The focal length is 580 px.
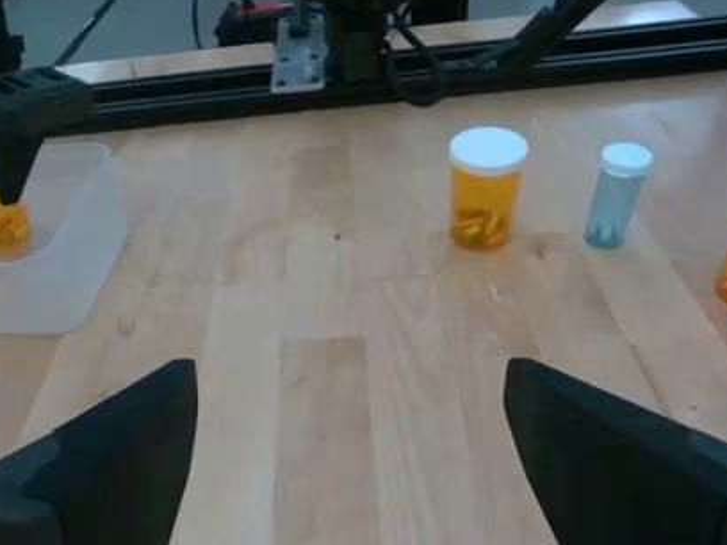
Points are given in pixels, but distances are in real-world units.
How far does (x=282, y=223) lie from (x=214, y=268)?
0.061m

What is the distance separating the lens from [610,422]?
0.080 m

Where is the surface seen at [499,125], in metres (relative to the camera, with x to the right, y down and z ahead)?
(0.112, -0.122, 0.499)

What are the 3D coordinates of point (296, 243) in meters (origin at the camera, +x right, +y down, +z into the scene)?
(-0.047, -0.020, 0.397)

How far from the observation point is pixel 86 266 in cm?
34.7

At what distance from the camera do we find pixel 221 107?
53.0 centimetres

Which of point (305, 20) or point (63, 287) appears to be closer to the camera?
point (63, 287)

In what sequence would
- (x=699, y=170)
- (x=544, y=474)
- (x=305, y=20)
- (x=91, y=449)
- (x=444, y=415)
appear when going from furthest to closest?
(x=305, y=20) > (x=699, y=170) > (x=444, y=415) > (x=544, y=474) > (x=91, y=449)

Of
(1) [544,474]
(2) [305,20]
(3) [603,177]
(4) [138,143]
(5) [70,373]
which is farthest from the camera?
(2) [305,20]

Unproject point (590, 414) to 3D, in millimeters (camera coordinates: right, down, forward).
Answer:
(32, 20, 84)

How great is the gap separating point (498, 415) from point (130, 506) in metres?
0.241

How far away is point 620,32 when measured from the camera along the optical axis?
56.5 centimetres

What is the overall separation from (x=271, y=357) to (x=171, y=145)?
0.895ft

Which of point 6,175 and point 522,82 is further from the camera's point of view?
point 522,82

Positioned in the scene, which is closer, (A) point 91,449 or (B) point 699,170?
(A) point 91,449

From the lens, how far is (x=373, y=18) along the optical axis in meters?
0.504

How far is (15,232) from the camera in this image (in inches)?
15.30

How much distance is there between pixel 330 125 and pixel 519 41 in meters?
0.179

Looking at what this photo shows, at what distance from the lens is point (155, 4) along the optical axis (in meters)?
3.248

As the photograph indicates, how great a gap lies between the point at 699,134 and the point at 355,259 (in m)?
0.293

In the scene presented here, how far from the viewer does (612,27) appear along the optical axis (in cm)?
57.7

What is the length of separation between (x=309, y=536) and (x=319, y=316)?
0.433 ft

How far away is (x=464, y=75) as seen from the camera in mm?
529
